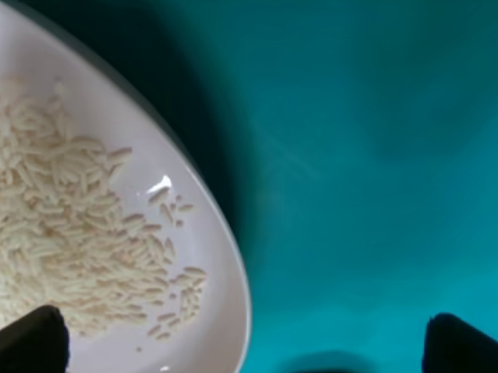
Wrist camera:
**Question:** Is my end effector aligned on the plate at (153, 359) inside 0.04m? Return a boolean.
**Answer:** false

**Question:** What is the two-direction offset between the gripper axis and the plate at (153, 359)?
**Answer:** The in-plane displacement from the gripper axis to the plate at (153, 359) amounts to 0.032m to the left and 0.059m down.

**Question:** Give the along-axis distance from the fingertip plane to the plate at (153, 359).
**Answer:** Ignoring sideways offset, the plate at (153, 359) is ahead of the fingertips along the tool axis by 0.044m.

